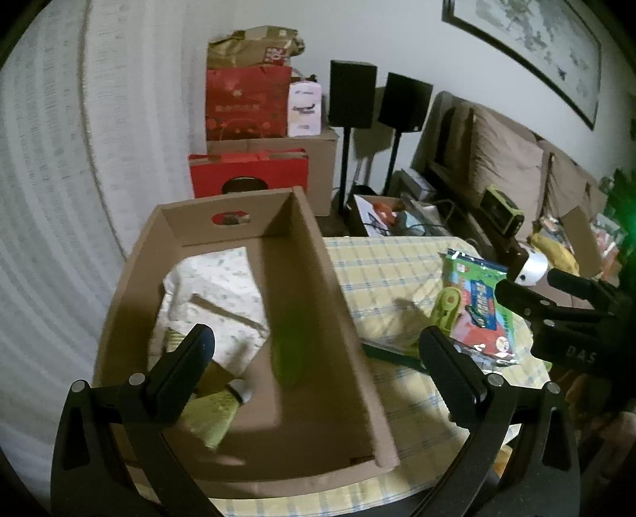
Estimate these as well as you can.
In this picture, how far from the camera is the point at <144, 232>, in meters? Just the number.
0.272
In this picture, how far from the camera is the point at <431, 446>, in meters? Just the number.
0.179
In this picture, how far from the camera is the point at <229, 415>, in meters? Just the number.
0.179
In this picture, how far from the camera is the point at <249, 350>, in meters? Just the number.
0.251
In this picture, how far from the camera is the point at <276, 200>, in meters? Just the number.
0.362
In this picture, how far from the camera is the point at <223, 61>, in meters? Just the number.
0.451
